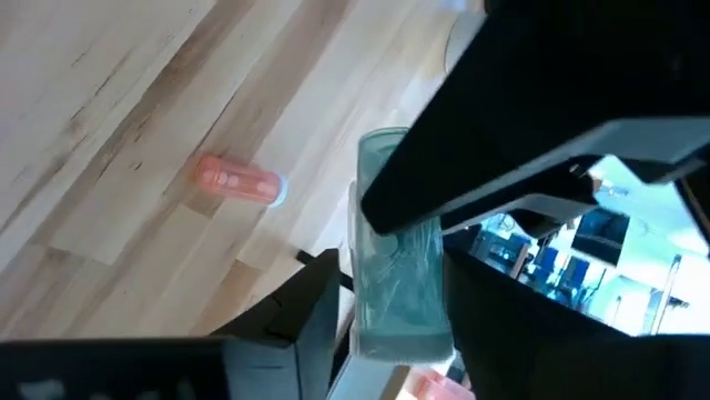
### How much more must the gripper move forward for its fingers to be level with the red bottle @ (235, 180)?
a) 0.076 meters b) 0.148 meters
b

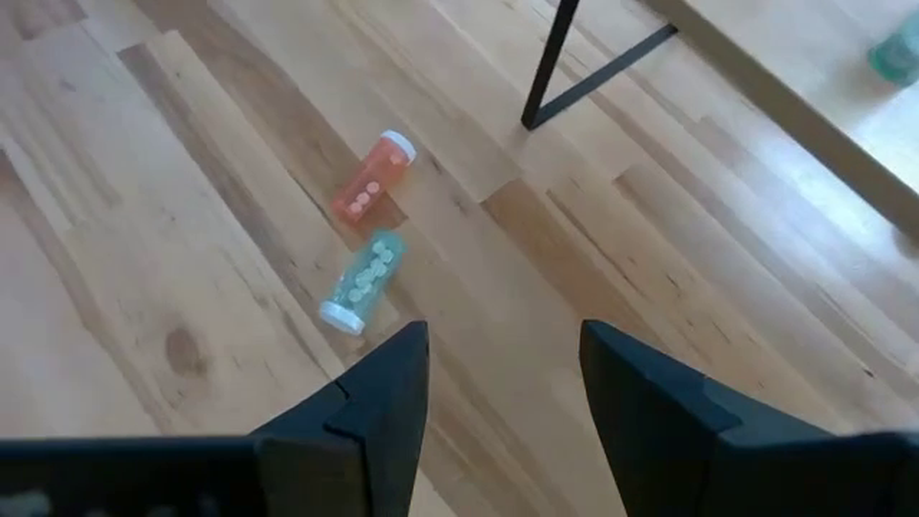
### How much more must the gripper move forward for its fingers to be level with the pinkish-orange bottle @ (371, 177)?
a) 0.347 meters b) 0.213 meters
b

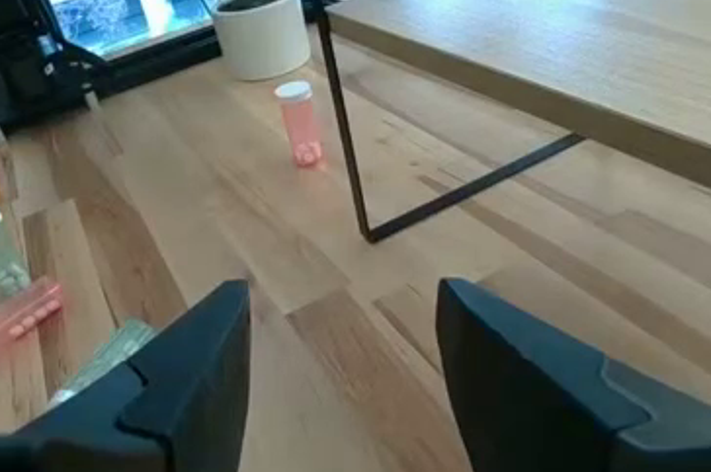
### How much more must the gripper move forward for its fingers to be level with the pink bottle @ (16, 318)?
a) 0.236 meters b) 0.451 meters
a

